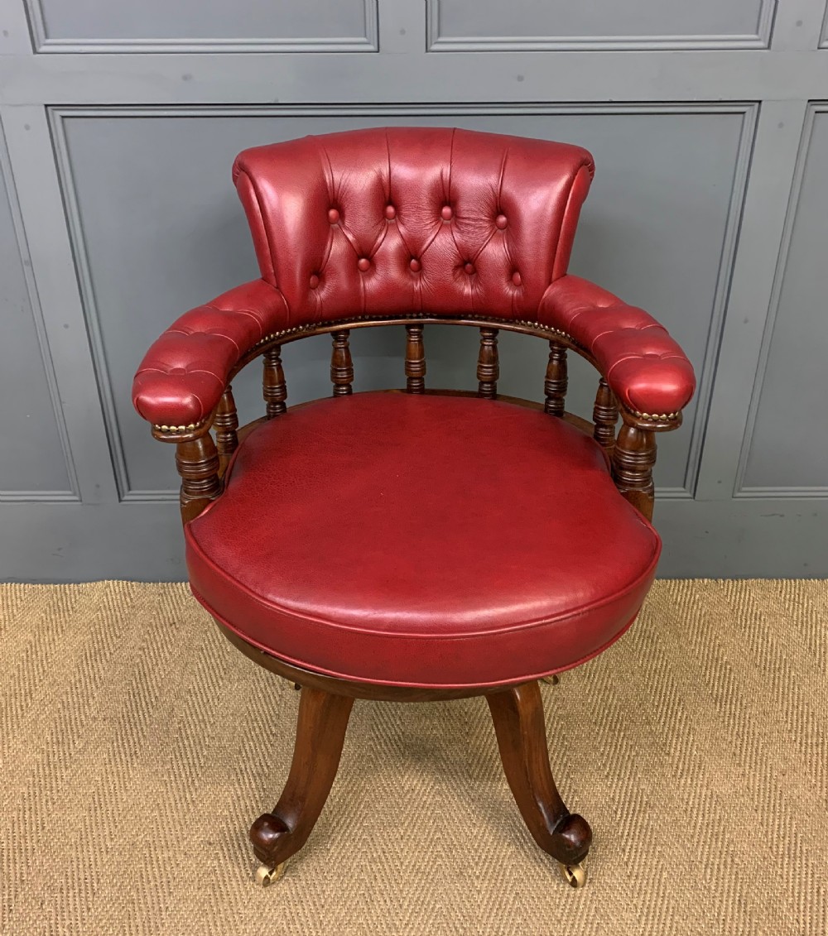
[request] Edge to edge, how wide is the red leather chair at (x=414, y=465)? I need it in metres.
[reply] 0.57
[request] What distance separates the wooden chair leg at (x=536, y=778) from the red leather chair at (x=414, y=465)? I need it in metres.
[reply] 0.38
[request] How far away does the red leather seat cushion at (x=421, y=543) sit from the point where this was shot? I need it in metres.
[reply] 1.20
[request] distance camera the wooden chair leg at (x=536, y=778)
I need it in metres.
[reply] 1.34
